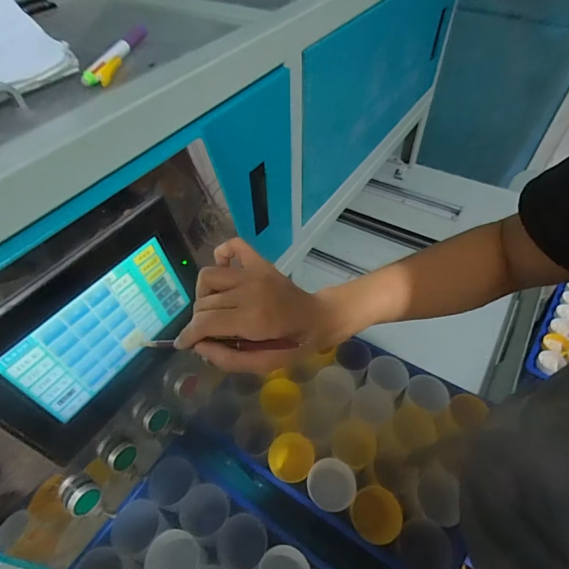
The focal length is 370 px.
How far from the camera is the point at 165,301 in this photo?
0.365 metres

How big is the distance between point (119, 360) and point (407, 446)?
1.324ft

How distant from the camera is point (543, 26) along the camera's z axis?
1052mm

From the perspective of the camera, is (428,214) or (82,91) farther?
(428,214)

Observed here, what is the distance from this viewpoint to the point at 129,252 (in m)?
0.324

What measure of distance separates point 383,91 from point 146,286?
66.9 cm

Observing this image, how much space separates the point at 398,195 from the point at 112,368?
3.203 ft

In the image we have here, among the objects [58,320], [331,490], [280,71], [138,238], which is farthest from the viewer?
[331,490]

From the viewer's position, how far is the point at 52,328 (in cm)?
28.4

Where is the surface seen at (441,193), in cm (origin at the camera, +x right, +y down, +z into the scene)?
(46.4, -26.9, 110.5)

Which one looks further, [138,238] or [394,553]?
[394,553]

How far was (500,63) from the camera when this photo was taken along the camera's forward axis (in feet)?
3.722

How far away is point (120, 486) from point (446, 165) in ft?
4.698

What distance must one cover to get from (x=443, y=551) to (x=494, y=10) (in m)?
1.332

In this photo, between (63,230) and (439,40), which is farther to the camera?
(439,40)

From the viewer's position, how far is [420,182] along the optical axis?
3.770 ft

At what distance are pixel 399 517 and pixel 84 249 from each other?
47.3cm

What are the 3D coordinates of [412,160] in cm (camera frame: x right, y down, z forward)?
(40.3, -39.1, 118.0)

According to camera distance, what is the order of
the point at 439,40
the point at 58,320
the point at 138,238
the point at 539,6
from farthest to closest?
the point at 539,6 → the point at 439,40 → the point at 138,238 → the point at 58,320

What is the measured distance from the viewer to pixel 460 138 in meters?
1.320

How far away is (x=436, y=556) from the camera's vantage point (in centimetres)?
44.5

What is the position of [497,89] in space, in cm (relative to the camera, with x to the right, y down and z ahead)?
(68.1, -62.3, 119.7)

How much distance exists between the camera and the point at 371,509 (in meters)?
0.477
